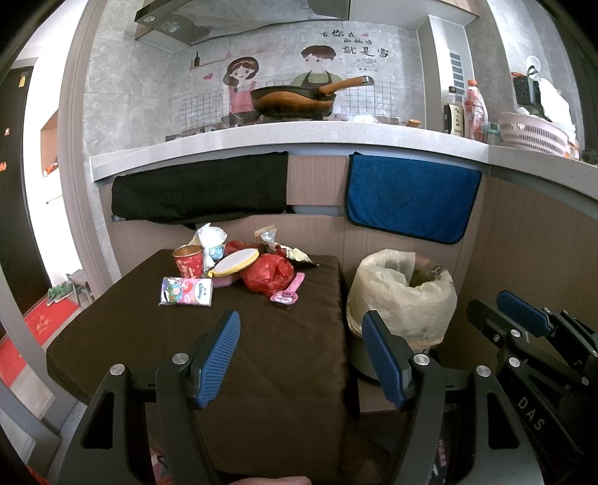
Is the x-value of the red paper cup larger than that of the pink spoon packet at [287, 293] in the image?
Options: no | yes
no
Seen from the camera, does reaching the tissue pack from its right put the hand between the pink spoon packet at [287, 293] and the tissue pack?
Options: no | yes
yes
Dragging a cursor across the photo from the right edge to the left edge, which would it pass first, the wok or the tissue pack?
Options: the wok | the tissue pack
the wok
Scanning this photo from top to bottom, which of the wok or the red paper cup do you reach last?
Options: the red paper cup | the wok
the red paper cup
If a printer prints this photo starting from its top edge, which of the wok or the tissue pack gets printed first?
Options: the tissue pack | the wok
the wok
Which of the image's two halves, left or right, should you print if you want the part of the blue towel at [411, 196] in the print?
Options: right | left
right
